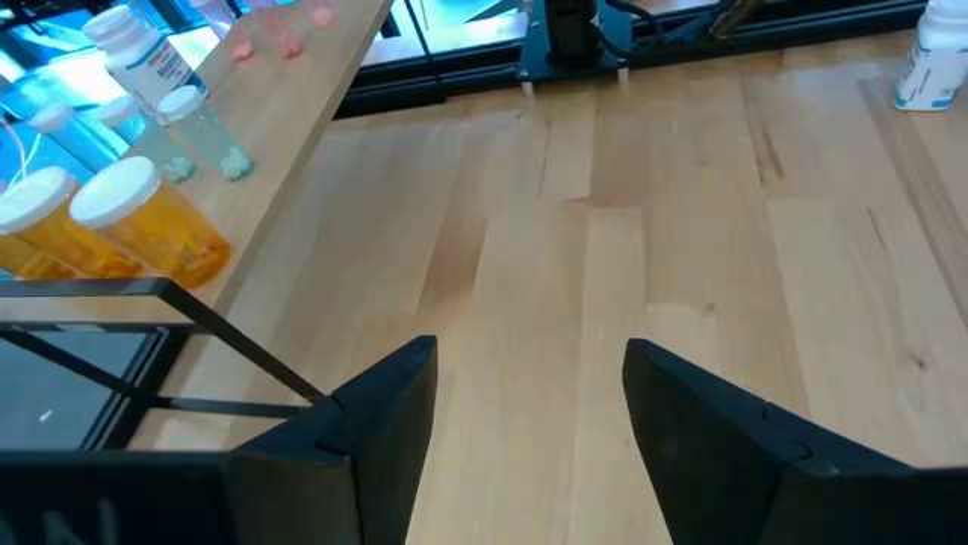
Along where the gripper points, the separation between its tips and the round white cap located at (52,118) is 27.6 centimeters.
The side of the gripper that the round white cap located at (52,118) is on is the left.
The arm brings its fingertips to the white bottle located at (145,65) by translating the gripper 28.5 centimeters left, 8.2 centimeters up and 32.3 centimeters forward.
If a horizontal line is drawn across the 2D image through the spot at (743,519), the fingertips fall above it.
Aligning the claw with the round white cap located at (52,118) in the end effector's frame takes 33.2 centimeters left and 4.3 centimeters up.
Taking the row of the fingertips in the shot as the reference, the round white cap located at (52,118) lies above it.
